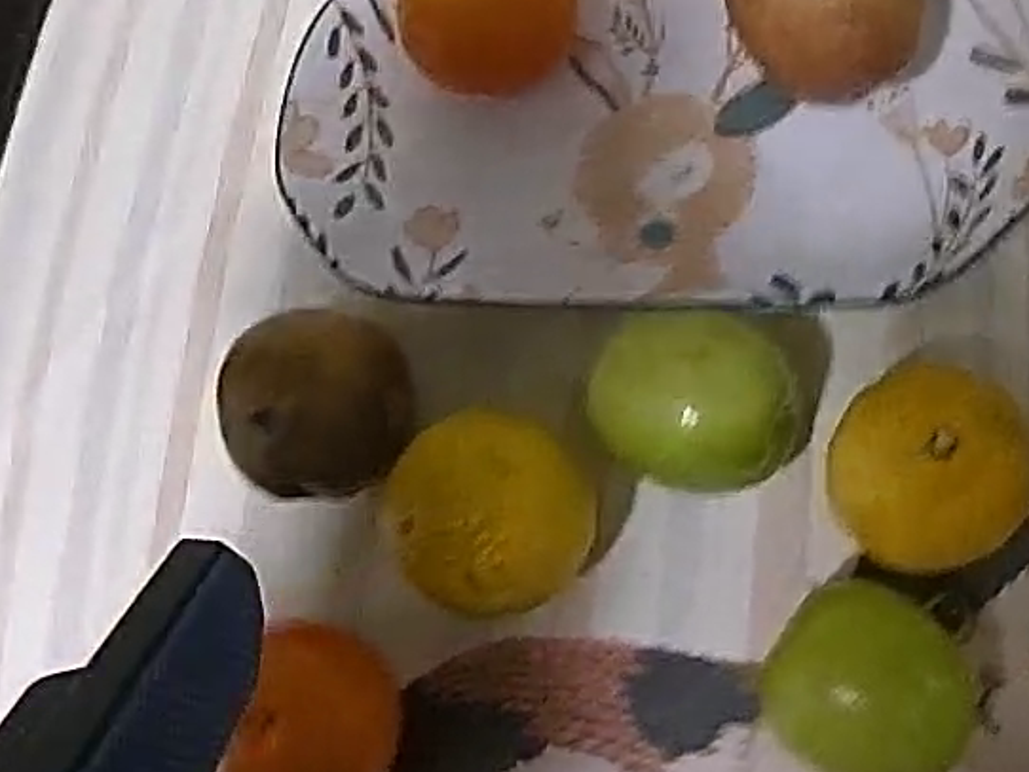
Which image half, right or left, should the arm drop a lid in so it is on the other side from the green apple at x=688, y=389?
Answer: left
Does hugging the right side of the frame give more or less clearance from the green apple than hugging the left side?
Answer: less
